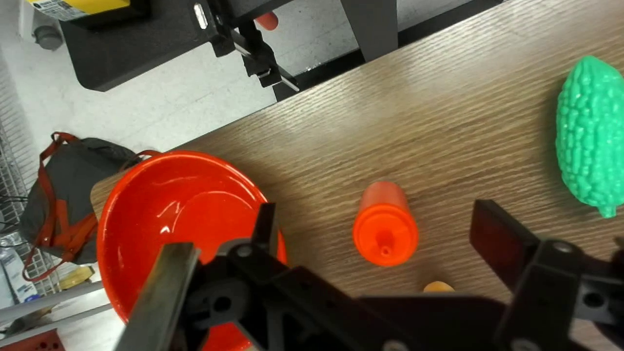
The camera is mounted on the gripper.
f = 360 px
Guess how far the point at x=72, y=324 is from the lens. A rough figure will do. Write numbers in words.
one thousand two hundred eighty-nine millimetres

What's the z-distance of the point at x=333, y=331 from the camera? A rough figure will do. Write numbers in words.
seventy-four millimetres

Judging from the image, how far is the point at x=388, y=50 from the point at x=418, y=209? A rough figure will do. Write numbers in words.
five hundred thirty millimetres

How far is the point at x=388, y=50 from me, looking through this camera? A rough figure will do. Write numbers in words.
seven hundred twenty-one millimetres

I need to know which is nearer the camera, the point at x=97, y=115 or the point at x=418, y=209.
the point at x=418, y=209

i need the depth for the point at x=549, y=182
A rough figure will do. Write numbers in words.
two hundred fifty-three millimetres

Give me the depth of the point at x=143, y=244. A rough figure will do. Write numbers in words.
three hundred fifteen millimetres

